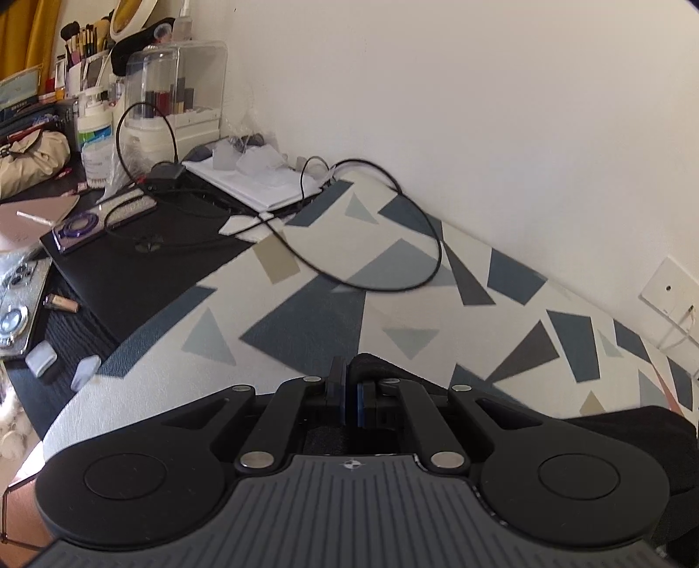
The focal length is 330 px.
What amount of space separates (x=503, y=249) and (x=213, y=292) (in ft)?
1.461

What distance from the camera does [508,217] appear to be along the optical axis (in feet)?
1.557

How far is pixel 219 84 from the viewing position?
56.2cm

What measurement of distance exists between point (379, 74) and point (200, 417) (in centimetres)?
53.2

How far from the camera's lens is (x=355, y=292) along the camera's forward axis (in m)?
0.361

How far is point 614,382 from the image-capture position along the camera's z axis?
1.082ft

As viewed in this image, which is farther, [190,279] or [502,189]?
[502,189]

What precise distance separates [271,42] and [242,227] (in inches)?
15.22

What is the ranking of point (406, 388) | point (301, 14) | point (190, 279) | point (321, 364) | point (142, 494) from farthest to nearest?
1. point (301, 14)
2. point (190, 279)
3. point (321, 364)
4. point (406, 388)
5. point (142, 494)

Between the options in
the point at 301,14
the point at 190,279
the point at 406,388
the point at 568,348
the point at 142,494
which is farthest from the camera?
the point at 301,14

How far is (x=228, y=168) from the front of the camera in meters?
0.511

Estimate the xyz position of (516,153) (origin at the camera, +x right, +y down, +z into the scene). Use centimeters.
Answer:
(25.1, -20.1, 41.7)

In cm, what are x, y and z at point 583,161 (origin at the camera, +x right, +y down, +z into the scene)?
(34.9, -18.7, 36.6)

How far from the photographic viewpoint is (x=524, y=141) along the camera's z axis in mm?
401

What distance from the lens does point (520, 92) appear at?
0.362 meters

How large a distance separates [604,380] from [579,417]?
102mm

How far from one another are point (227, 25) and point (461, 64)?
0.474 meters

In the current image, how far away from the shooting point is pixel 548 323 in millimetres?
388

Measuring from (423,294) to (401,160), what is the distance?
0.255 meters

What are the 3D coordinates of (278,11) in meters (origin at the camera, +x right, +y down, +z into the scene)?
(-0.131, -0.502, 0.425)

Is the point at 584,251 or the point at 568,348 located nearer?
the point at 568,348

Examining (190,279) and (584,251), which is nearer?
(190,279)

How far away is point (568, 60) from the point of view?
0.295 metres
